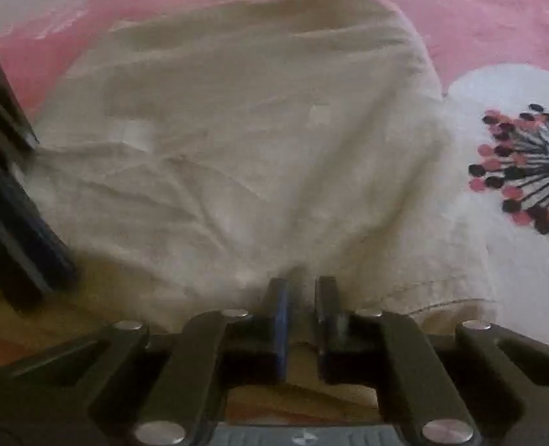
(1) Find the distance between the point at 526,254 and the point at 224,439. Give it in millimetres. Answer in JSON.
Solution: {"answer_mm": 195}
(2) Depth check: is the point at 8,127 in front of the point at 208,247 from the camera's point of view? Answer in JSON.
Solution: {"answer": false}
(3) From where this photo was taken, how far away is the point at 507,283, in millimetres? Answer in JSON.
Solution: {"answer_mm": 200}
(4) Check whether the point at 526,254 lies at a greater depth than the point at 218,381. Answer in JSON.
Solution: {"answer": true}
(5) Find the distance between the point at 545,285 and the camera. Give it in millimetres. Answer in JSON.
Solution: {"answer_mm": 195}
(6) How far do you reckon the point at 545,285 is from the point at 208,247, in millimetres? Answer in JSON.
Solution: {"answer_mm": 149}
(7) Estimate how far from the lens the point at 224,439 is. Give it in millimetres. Answer in JSON.
Solution: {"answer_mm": 58}
